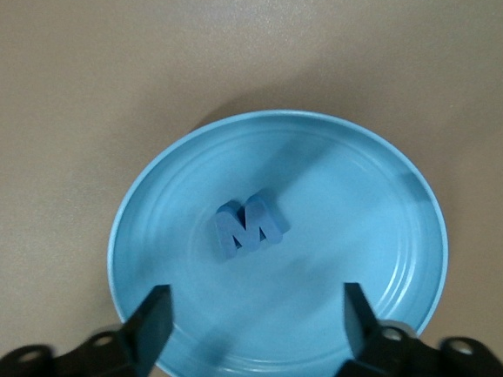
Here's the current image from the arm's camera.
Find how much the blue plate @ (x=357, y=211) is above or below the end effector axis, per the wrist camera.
up by 28 millimeters
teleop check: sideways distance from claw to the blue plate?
right by 59 millimeters
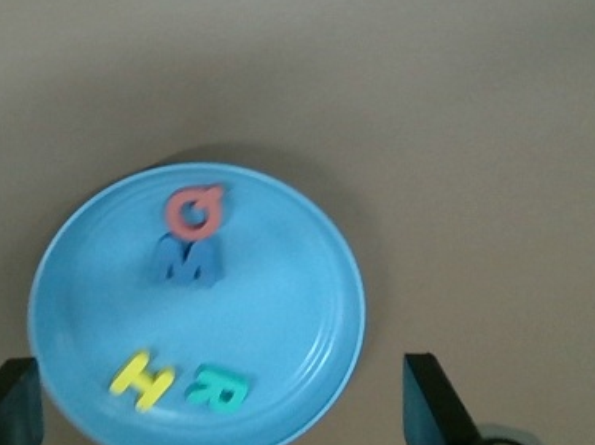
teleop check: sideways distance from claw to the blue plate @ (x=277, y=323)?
right by 21 millimeters
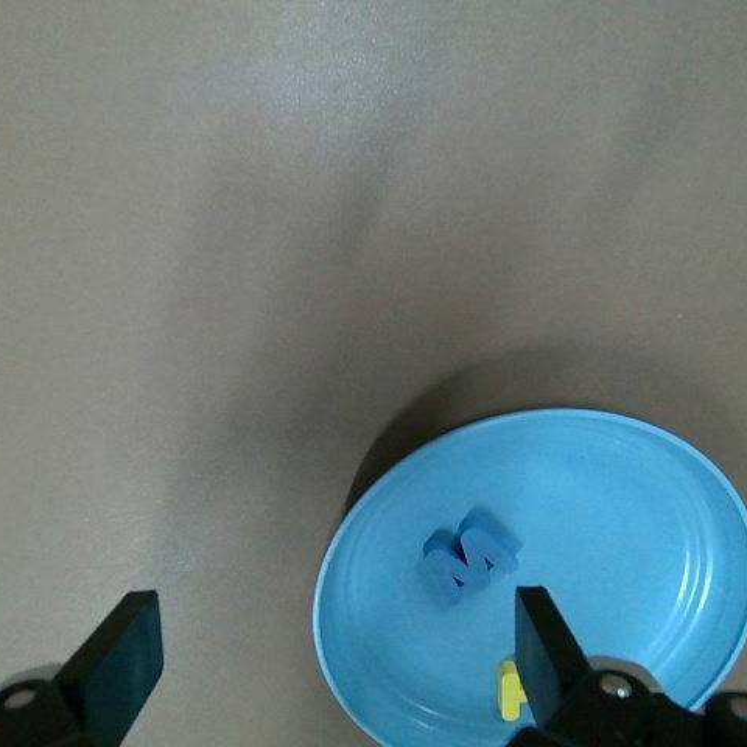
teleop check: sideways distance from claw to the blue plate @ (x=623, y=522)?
right by 123 millimeters
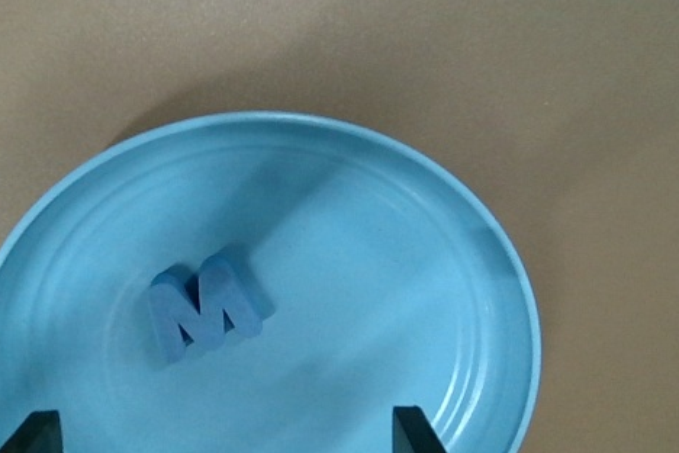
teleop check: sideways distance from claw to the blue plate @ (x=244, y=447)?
right by 3 millimeters
